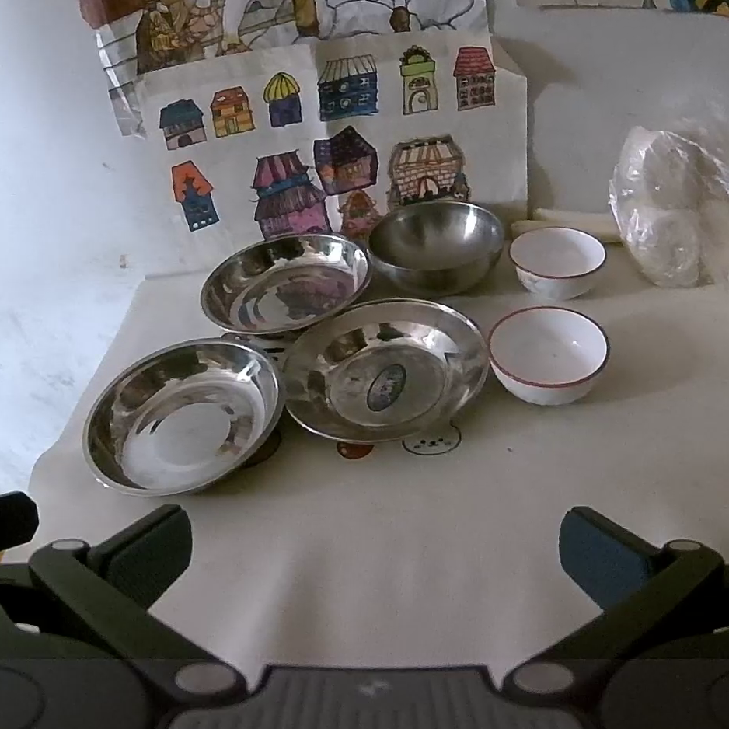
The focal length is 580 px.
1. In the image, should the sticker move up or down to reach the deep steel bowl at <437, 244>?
Up.
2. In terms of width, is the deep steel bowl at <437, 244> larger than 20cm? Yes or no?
No.
